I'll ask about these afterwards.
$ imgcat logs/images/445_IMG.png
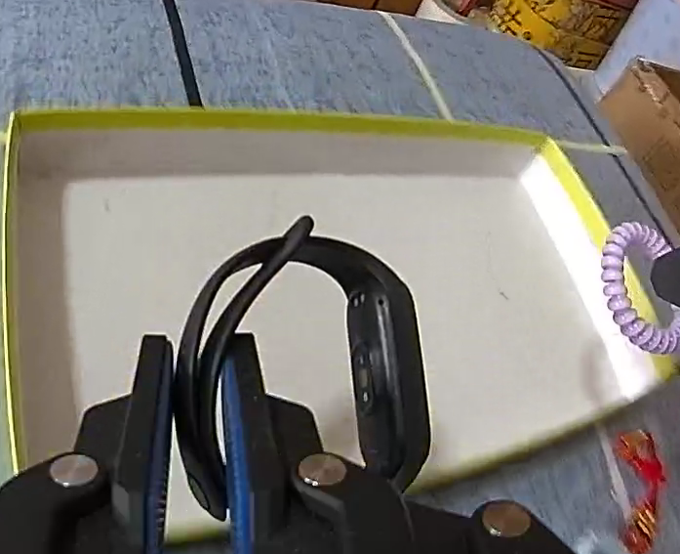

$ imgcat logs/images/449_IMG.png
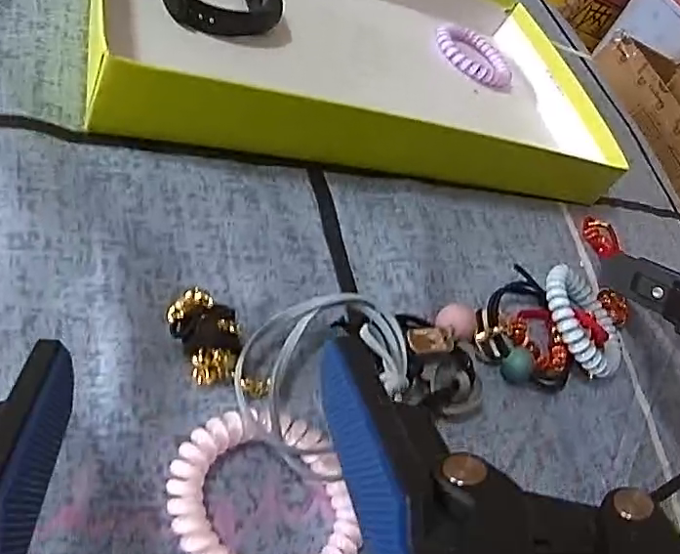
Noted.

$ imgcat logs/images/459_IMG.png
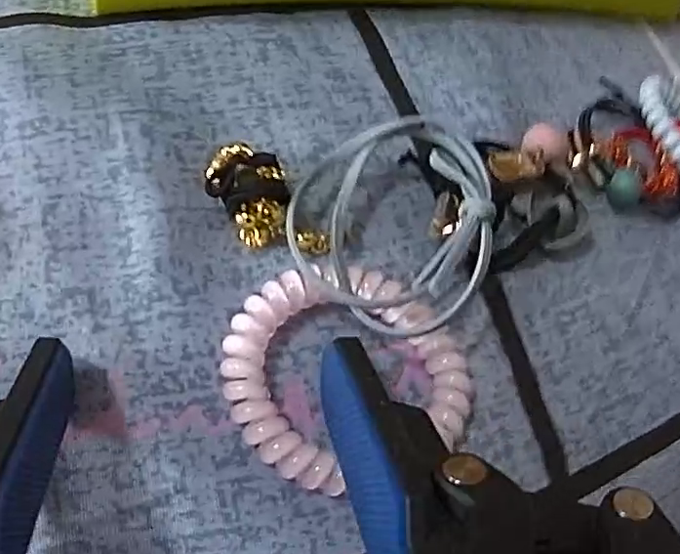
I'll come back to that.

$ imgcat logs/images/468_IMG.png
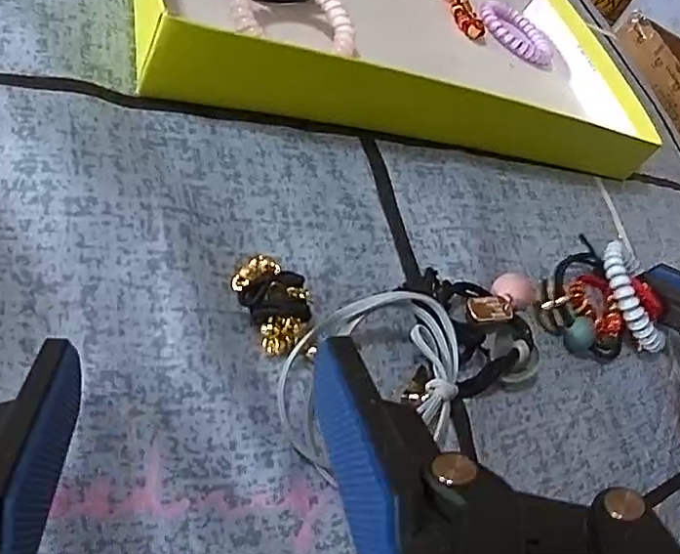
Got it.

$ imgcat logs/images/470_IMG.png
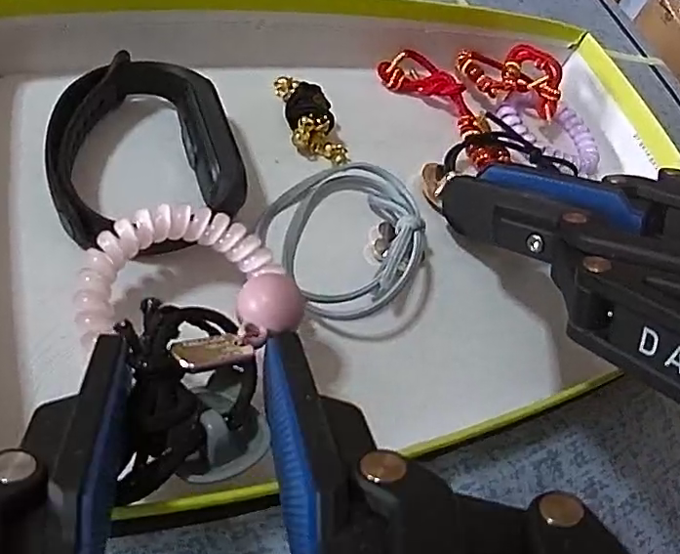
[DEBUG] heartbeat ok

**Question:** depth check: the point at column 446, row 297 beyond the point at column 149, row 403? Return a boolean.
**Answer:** True

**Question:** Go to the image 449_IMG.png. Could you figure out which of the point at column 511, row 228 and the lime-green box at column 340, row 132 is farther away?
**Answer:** The point at column 511, row 228.

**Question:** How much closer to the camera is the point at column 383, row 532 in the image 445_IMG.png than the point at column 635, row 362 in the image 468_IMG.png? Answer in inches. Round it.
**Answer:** 7 inches.

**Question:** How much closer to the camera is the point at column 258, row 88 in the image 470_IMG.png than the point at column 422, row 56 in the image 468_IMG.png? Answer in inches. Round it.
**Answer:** 3 inches.

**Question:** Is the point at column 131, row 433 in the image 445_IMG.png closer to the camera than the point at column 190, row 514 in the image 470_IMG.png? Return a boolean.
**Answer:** True

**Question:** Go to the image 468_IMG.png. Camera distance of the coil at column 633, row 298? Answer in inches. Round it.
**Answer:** 9 inches.

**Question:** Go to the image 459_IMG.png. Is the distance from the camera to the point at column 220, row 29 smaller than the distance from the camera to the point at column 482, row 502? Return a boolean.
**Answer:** False

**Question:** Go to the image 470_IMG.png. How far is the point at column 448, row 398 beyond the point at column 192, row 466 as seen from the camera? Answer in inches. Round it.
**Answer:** 2 inches.

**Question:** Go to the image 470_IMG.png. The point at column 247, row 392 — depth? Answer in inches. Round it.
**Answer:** 5 inches.

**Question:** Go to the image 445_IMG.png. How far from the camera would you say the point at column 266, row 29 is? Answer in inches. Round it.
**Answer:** 13 inches.

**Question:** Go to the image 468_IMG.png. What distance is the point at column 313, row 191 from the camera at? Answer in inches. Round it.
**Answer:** 8 inches.

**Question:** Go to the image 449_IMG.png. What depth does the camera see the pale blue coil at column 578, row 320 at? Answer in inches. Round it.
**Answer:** 9 inches.

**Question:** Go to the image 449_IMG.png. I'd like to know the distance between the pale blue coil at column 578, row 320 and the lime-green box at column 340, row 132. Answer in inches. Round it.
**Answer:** 5 inches.

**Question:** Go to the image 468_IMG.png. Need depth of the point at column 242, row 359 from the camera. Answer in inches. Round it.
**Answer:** 6 inches.

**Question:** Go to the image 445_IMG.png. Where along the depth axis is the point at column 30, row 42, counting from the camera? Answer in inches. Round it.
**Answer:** 10 inches.

